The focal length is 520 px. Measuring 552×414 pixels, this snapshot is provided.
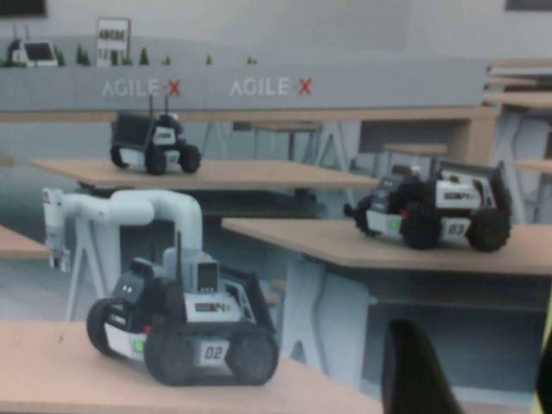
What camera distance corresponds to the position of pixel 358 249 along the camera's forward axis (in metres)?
0.142

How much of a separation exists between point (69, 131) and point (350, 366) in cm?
10.8

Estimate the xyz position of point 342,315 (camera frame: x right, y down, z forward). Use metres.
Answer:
(0.020, 0.027, 0.148)

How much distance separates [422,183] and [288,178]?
0.035m

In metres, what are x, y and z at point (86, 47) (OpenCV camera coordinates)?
(-0.053, -0.049, 0.150)

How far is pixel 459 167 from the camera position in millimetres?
135

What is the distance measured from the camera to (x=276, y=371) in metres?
0.156

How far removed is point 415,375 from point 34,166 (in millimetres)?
129

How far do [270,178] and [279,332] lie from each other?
4.5 centimetres

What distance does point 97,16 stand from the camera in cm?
14.9

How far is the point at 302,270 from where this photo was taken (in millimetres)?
148

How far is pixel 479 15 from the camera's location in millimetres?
128

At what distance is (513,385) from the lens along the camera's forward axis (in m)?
0.144

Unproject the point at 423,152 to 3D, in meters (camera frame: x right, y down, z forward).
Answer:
(0.039, -0.017, 0.136)

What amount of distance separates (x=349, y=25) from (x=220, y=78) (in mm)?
37

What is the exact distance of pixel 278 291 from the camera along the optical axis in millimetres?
151

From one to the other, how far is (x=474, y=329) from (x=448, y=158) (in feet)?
0.151

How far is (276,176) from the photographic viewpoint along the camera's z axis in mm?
144
